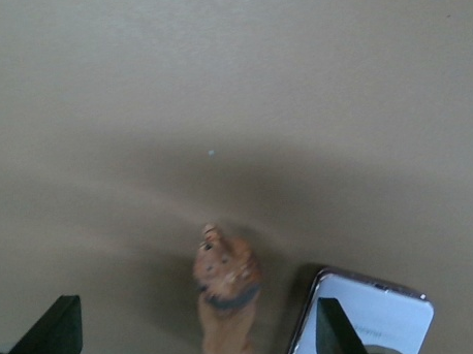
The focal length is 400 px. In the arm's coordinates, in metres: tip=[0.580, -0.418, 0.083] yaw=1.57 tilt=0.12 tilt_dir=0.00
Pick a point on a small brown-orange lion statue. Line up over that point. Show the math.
Small brown-orange lion statue: at (226, 304)
Where the gripper would land: (202, 283)
Error right in the image ~ 0.011 m
Error up in the image ~ -0.010 m
Image right, in the arm's axes = (cos(yaw), sin(yaw)) = (cos(1.57), sin(1.57)) = (0.001, 1.000)
Image up, in the arm's axes = (-sin(yaw), cos(yaw)) = (-1.000, 0.001)
Move = error right * image right + error up * image up = 0.011 * (0.001, 1.000) + (-0.010) * (-1.000, 0.001) = (0.010, 0.011) m
New position = tip + move = (0.580, -0.418) + (0.010, 0.011) = (0.590, -0.407) m
Distance to move = sqrt(0.010**2 + 0.011**2) = 0.015 m
Lined up before the move (within 0.02 m)? 0.015 < 0.02, so yes
